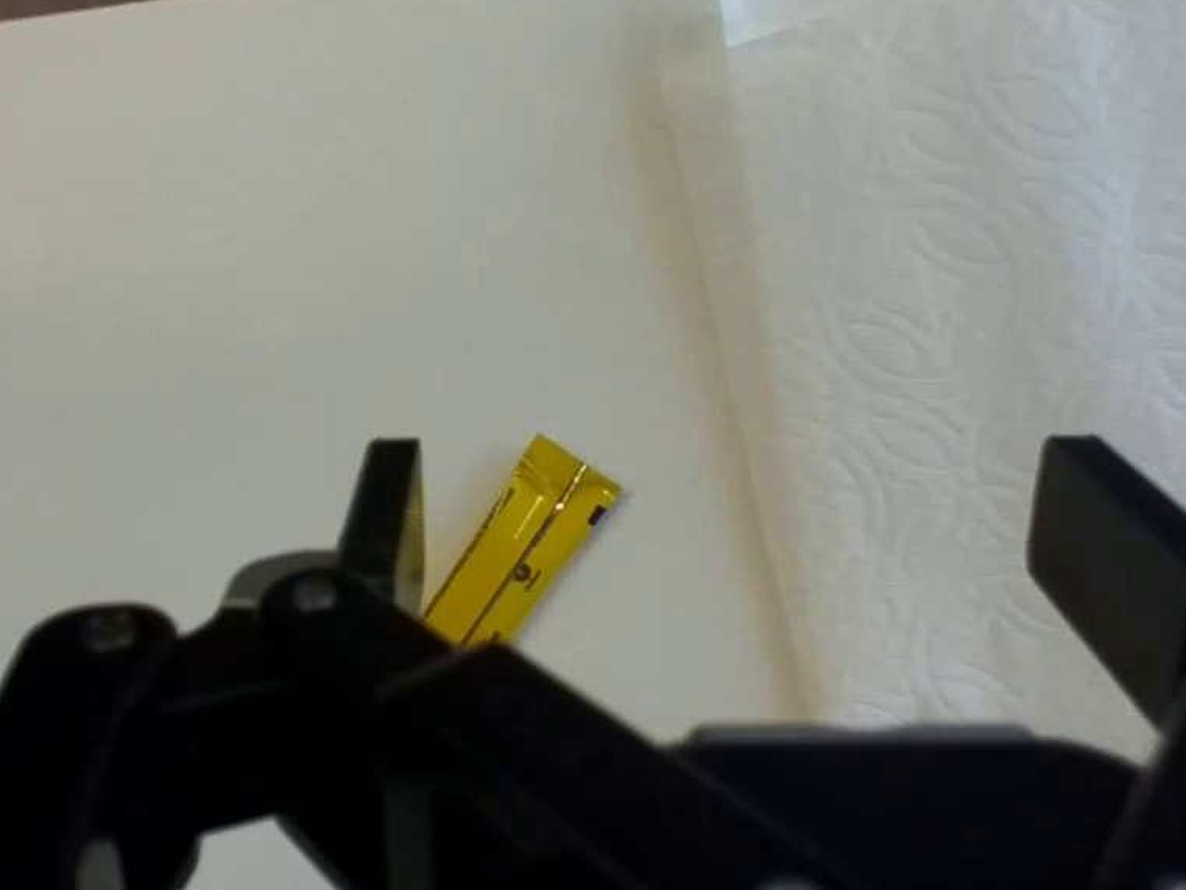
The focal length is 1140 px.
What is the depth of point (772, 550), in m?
0.327
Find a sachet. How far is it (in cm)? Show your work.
Position in the image: (530, 533)
Edge pixels: (481, 527), (557, 578)
Apparent size = √((557 - 481)² + (578 - 527)²) = 92 px
Physical size ≈ 2.6 cm
Depth = focal length · physical size / apparent size = 1140 · 2.6 / 92 = 32.2 cm
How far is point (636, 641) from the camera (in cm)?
33.2
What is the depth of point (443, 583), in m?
0.330
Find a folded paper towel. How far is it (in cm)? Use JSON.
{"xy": [1073, 284], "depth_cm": 30.3}
